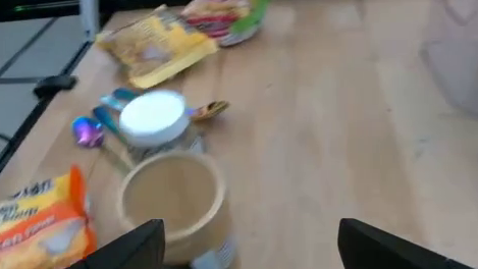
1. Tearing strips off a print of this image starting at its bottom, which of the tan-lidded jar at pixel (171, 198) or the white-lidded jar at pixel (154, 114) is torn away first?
the tan-lidded jar
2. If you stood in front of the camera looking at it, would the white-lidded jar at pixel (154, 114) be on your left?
no
